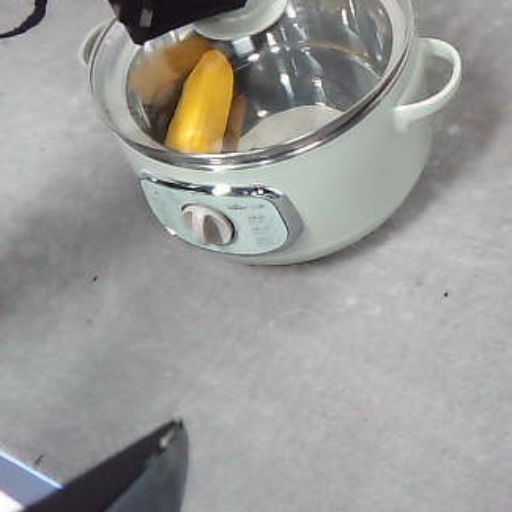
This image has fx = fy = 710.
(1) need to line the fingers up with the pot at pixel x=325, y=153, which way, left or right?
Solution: left
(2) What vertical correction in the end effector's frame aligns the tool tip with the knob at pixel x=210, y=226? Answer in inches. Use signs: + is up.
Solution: -2.3
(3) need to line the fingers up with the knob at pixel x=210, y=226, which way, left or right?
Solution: left
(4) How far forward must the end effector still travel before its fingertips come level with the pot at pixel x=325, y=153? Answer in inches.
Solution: 14.0
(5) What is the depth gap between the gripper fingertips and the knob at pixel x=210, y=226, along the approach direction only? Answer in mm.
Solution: 369
